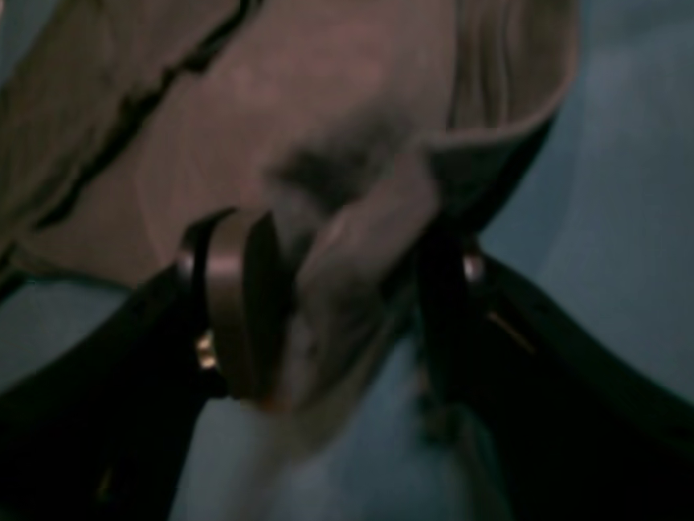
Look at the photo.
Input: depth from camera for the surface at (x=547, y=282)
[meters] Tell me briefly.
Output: Approximately 0.119 metres.
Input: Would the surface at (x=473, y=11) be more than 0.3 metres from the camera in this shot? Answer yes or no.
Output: No.
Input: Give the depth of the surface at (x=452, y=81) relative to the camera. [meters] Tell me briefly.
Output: Looks like 0.123 metres.
